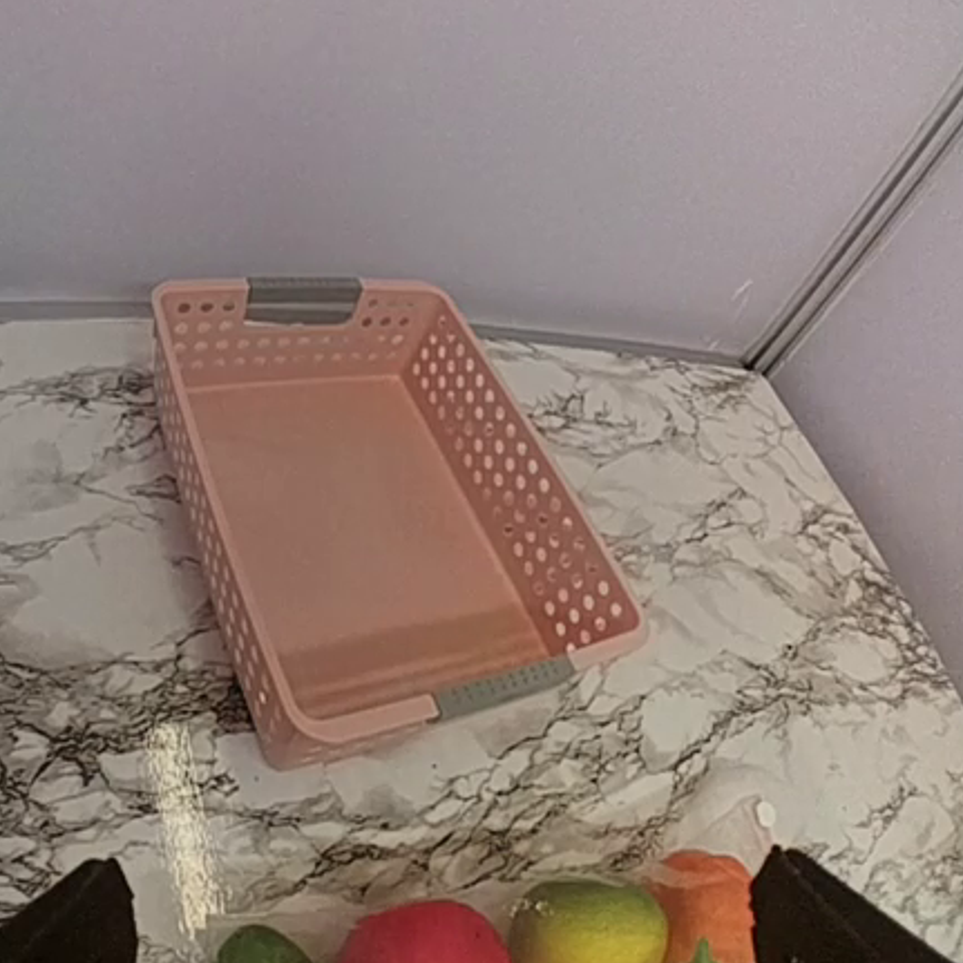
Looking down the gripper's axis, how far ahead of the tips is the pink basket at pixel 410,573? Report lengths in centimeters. 35 cm
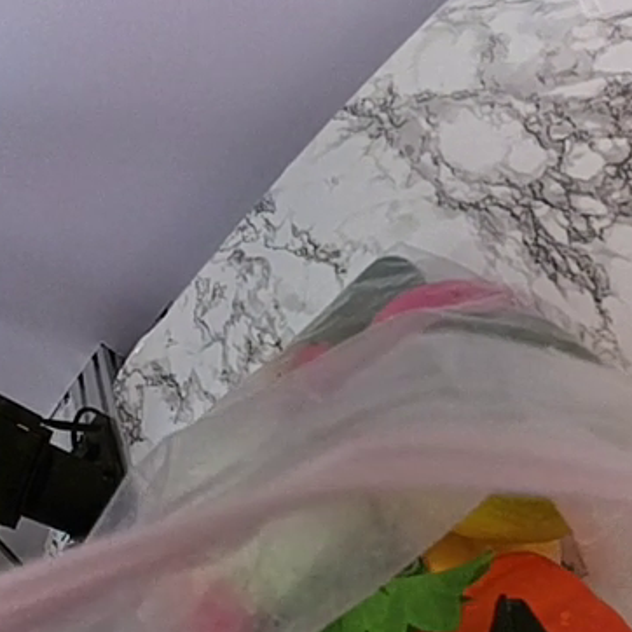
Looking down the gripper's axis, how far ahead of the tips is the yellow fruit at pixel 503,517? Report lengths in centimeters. 6 cm
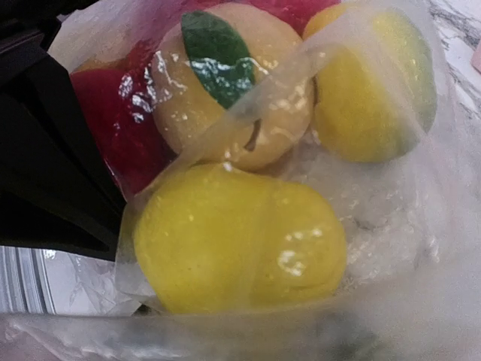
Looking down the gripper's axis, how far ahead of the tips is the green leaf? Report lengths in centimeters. 3 cm
